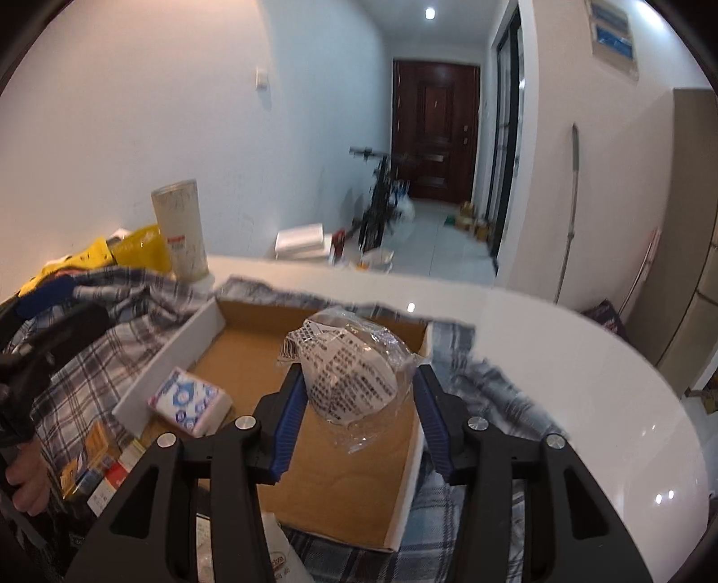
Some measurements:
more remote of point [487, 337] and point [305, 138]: Point [305, 138]
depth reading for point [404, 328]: 0.24m
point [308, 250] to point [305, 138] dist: 0.75m
